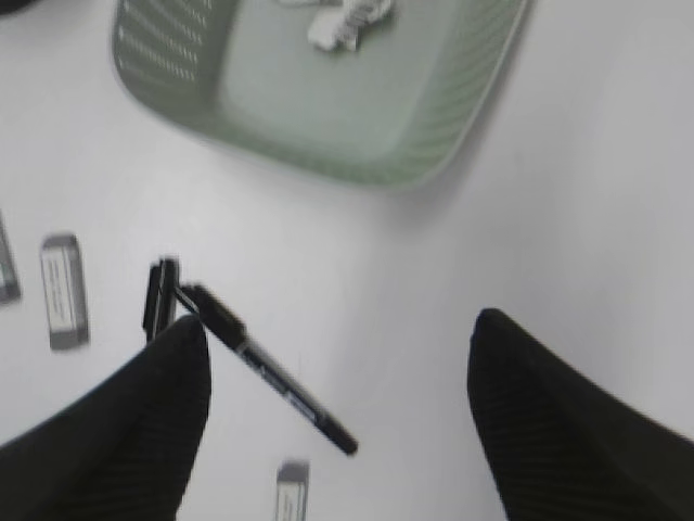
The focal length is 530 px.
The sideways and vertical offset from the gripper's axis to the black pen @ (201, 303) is 7.6 centimetres left and 7.9 centimetres down.
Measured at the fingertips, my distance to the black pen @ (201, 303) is 19.0 centimetres.
